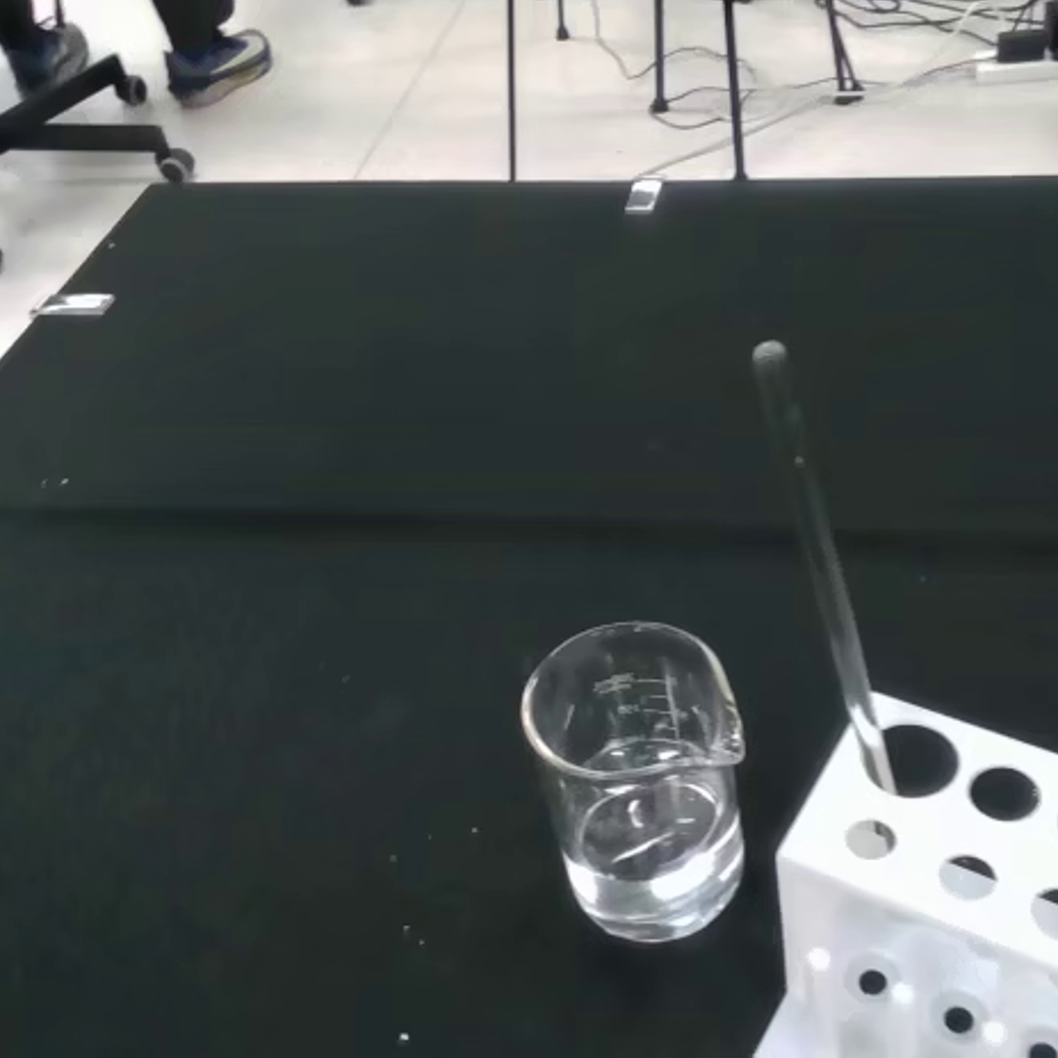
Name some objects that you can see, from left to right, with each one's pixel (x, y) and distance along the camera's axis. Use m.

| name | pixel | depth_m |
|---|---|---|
| shoe | [55, 55] | 2.599 |
| shoe | [229, 64] | 2.753 |
| glass beaker | [635, 730] | 0.506 |
| glass stirring rod | [771, 372] | 0.339 |

